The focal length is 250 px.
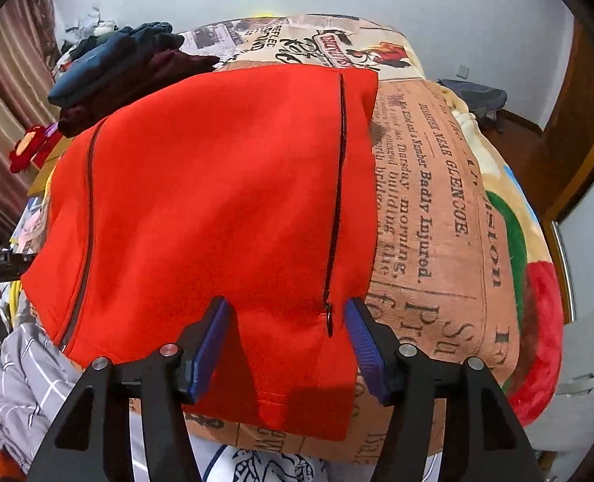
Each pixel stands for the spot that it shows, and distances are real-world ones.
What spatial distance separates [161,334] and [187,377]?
2.37 inches

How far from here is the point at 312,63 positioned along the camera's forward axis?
14.53 inches

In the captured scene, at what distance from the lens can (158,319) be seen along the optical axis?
10.8 cm

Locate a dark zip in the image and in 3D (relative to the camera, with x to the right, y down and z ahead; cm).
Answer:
(338,202), at (2.0, -1.9, 11.7)

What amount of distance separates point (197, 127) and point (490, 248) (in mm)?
188

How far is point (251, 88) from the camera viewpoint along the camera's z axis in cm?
12.8

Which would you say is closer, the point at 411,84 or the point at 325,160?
the point at 325,160

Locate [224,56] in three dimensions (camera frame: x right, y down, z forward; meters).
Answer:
(-0.186, -0.496, 0.498)

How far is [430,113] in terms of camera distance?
19.4 cm

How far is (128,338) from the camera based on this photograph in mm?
104

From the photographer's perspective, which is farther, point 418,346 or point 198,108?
point 198,108

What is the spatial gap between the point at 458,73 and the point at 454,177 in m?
1.65

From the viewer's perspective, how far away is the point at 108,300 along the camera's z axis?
112 mm

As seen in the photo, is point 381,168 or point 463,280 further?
point 381,168

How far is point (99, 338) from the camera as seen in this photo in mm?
104

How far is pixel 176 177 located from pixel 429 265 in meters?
0.14

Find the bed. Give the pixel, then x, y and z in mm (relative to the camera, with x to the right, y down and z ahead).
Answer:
[442,218], at (83, -13, 122)

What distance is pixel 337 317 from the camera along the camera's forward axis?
4.26 inches

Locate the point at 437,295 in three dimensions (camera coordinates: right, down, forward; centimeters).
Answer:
(7.0, 2.7, 10.5)
